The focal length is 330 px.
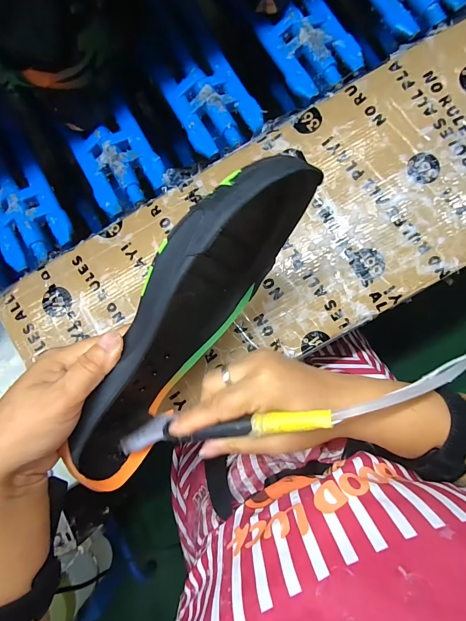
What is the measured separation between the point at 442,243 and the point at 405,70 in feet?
0.641

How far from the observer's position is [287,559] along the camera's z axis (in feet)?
0.575

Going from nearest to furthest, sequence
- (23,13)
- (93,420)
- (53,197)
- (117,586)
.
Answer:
(93,420)
(23,13)
(53,197)
(117,586)

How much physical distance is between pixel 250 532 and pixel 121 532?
3.219 feet

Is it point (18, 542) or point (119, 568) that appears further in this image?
point (119, 568)

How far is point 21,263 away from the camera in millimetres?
435

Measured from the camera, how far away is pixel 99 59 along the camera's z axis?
1.328 ft

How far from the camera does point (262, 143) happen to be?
0.371 m

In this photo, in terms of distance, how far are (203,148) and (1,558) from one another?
0.432 metres

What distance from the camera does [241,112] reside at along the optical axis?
1.394 feet

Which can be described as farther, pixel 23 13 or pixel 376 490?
pixel 23 13

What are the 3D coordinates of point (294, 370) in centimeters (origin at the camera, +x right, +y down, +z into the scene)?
(4.1, 4.0, 21.4)

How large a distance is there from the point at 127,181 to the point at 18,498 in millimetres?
354

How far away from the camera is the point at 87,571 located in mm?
395

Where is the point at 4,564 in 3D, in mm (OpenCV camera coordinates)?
(-138, 154, 191)

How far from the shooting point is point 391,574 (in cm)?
15.0

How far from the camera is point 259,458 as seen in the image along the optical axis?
325mm

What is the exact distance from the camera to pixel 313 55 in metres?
0.415

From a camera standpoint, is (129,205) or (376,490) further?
(129,205)

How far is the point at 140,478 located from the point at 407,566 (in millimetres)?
1049

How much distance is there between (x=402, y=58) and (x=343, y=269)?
24.1 cm

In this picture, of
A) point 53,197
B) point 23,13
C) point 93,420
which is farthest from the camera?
point 53,197

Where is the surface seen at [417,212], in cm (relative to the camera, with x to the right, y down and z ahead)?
(19.4, -10.2, 34.5)
